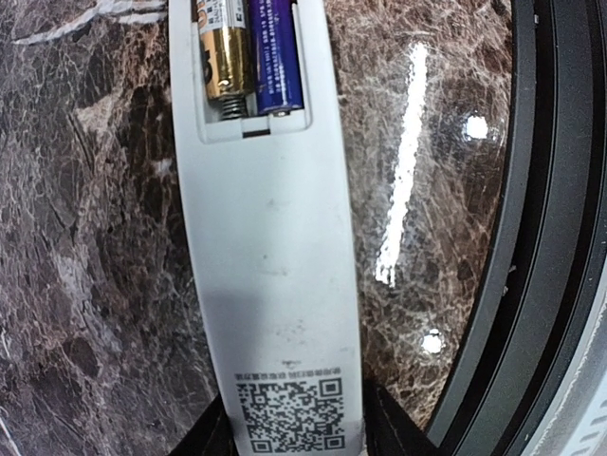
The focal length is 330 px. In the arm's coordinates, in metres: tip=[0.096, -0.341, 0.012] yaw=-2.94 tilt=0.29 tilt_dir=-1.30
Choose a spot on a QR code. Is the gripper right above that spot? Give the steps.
QR code: at (291, 417)
Spot straight below the gripper: (303, 401)
Error right in the image: about -0.002 m
Error up in the image: about 0.011 m, after correcting for the viewing angle (in raw pixels, the point is below the landing spot)
Image right, in the arm's axes = (cos(yaw), sin(yaw)) = (cos(-2.94), sin(-2.94)) = (-0.980, -0.200)
Image up, in the arm's axes = (-sin(yaw), cos(yaw)) = (0.200, -0.980)
Move = error right * image right + error up * image up = -0.002 * (-0.980, -0.200) + 0.011 * (0.200, -0.980) = (0.004, -0.010) m
Goal = tip + move = (0.096, -0.341) + (0.004, -0.010) = (0.100, -0.351) m
Distance to move = sqrt(0.004^2 + (-0.010)^2) = 0.011 m
Lined up (within 0.02 m)? 0.011 < 0.02, so yes
